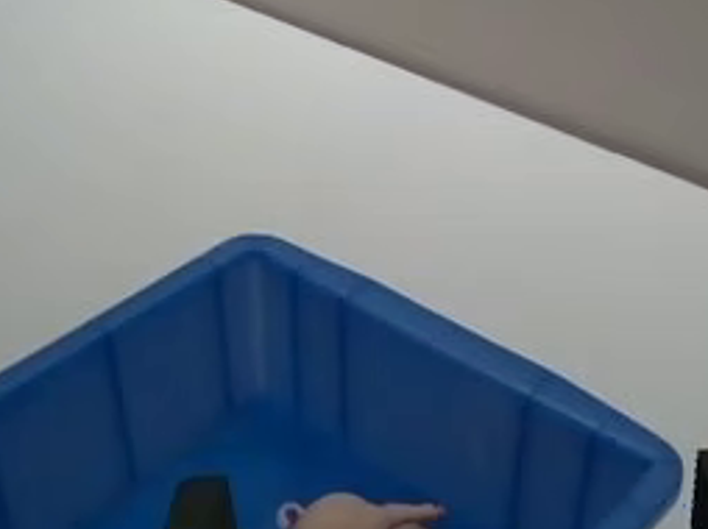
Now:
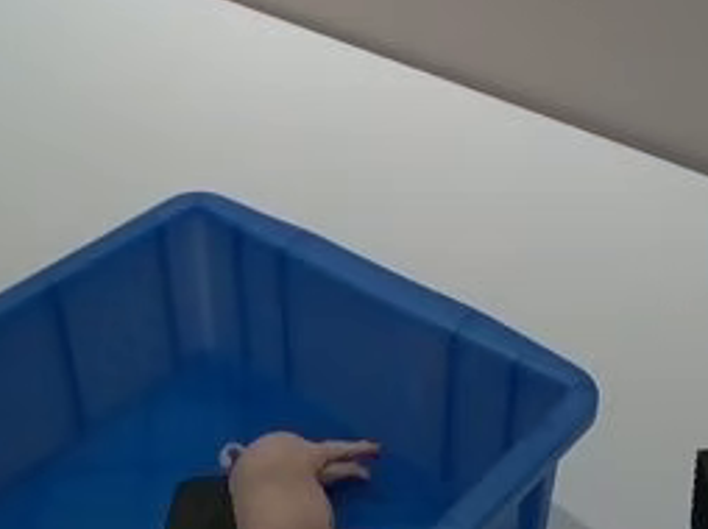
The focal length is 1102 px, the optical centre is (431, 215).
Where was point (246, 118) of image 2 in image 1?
[294, 143]
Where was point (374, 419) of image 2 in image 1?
[437, 477]
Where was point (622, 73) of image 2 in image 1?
[685, 106]
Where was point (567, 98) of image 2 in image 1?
[625, 129]
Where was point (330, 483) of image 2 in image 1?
out of view
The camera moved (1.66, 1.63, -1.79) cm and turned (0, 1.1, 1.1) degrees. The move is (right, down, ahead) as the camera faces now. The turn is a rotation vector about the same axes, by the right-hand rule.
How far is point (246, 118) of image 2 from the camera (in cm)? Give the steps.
Same point in image 1: (294, 143)
Lens distortion: small
Corrected for the turn = (294, 143) rotated by (0, -1.1, -1.1) degrees = (271, 146)
Shift in y = 146 − 118 = 28 px
Pixels from centre = 146 − 215 = -69 px
Depth = (focal length × move down − pixels from centre × move ahead) / shift = (1102 × 1.63 − (-69) × (-1.79)) / 28 = (1796.26 − 123.51) / 28 = 1672.75 / 28 = 59.7 cm
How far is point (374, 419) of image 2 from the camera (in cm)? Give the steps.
Same point in image 1: (437, 477)
Lens distortion: small
Corrected for the turn = (437, 477) rotated by (0, -1.1, -1.1) degrees = (421, 477)
Shift in y = 477 − 419 = 58 px
Pixels from centre = 477 − 215 = 262 px
Depth = (focal length × move down − pixels from centre × move ahead) / shift = (1102 × 1.63 − 262 × (-1.79)) / 58 = (1796.26 − (-468.98)) / 58 = 2265.24 / 58 = 39.1 cm
